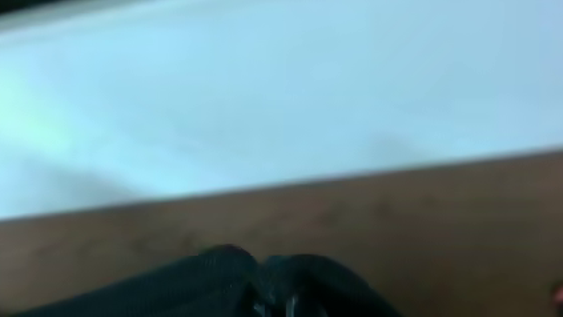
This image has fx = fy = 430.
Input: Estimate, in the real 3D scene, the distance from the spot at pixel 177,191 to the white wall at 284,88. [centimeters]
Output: A straight line from the spot at pixel 177,191 to the white wall at 284,88 would be 30.6 cm long.
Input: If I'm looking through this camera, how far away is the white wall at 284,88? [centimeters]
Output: The z-distance from the camera to the white wall at 284,88 is 65.1 cm.
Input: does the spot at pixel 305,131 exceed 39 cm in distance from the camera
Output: yep
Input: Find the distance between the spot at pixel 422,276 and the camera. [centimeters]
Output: From the viewpoint of this photo, the spot at pixel 422,276 is 61.0 cm away.
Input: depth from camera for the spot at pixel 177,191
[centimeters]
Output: Looking through the camera, the spot at pixel 177,191 is about 81.3 cm away.
